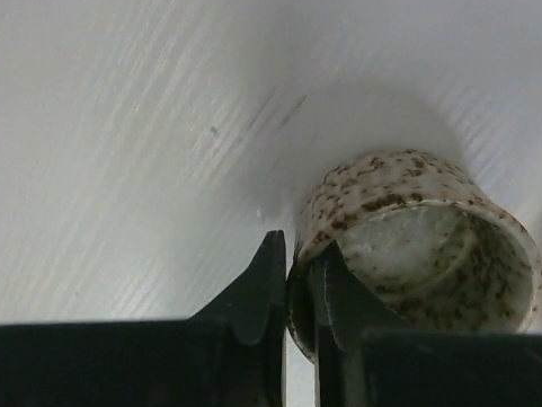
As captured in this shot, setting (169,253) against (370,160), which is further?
(169,253)

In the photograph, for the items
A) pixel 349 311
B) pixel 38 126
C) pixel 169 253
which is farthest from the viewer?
pixel 169 253

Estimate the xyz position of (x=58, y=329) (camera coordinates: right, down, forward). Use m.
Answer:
(-0.017, 0.010, 0.036)

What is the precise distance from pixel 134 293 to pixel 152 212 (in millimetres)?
40

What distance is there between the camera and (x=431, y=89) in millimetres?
128

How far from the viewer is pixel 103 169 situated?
0.498 ft

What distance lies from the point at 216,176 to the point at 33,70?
0.212 ft

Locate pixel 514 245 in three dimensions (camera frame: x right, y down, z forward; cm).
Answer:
(6.7, 1.2, 11.7)

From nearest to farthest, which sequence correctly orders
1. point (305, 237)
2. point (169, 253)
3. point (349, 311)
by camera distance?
point (349, 311) < point (305, 237) < point (169, 253)

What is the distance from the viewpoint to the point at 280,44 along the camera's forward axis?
4.95 inches

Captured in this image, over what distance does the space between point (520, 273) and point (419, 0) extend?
3.24 inches

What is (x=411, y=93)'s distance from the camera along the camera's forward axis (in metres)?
0.129

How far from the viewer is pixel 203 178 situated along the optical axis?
0.492 feet

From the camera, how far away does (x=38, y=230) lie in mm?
167

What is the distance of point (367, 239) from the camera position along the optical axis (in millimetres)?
148

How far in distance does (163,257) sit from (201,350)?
130 mm

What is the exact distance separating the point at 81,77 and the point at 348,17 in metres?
0.082

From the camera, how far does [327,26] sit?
12.2cm

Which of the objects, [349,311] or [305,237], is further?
[305,237]

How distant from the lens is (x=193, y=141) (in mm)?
143

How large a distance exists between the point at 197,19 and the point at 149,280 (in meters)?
0.099

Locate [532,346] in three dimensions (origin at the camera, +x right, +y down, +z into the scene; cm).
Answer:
(2.0, 1.1, 3.2)

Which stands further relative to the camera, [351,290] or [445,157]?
[445,157]
